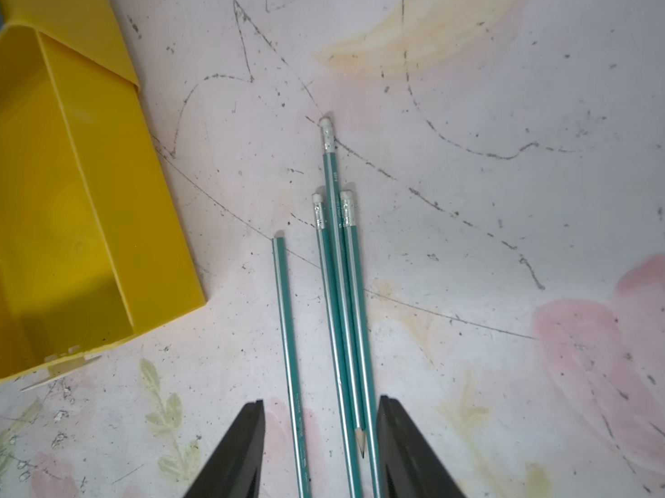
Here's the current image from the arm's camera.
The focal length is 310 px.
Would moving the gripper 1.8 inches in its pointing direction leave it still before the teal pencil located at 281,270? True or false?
True.
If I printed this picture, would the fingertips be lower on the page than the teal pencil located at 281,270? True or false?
True.
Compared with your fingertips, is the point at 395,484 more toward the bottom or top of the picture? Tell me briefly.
The point at 395,484 is closer to the bottom edge than the fingertips.
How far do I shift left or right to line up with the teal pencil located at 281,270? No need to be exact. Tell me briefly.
From here, 1 inch to the left.
